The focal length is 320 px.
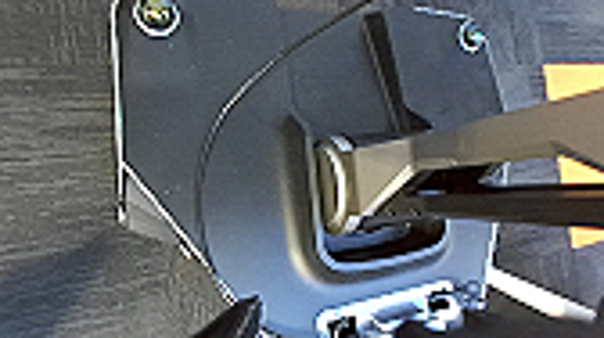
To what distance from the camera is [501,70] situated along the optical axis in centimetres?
100.5

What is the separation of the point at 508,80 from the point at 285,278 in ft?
3.296

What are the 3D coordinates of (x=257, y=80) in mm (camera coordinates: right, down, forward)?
(-57, -137, 453)

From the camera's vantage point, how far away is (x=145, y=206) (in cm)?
39.1

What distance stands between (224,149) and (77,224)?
1.342 feet

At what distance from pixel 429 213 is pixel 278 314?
0.741ft

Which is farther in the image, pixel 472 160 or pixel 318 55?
pixel 318 55

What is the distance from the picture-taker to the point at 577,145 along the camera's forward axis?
0.172 meters

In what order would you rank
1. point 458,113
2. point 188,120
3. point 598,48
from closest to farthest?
point 188,120 → point 458,113 → point 598,48

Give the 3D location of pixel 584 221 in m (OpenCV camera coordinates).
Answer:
(0.177, 0.027, 0.198)

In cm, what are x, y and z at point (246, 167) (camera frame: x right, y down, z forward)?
(-6.7, -1.4, 42.3)

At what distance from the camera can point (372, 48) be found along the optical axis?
58.0 centimetres

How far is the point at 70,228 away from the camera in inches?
24.28

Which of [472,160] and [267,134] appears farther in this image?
[267,134]

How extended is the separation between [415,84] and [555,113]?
1.280ft

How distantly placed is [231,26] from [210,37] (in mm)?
37

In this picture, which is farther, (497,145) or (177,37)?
(177,37)

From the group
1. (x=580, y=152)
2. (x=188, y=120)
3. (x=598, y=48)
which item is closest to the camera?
(x=580, y=152)

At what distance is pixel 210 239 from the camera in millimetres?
391

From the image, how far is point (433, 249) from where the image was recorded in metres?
0.457

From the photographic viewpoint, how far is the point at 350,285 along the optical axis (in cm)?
43.6

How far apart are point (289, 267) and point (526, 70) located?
3.555ft

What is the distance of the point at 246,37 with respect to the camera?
461 mm
